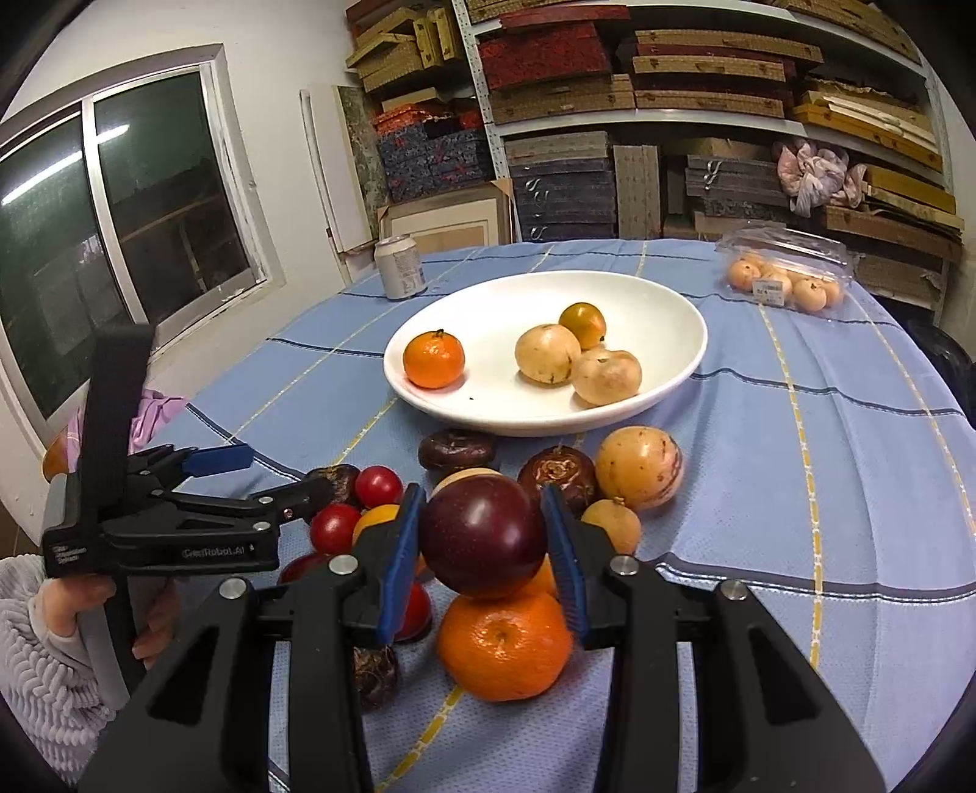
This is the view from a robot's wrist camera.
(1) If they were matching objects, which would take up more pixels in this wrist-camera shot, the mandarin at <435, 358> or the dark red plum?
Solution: the dark red plum
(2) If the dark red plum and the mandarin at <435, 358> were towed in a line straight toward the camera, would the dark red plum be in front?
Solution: yes
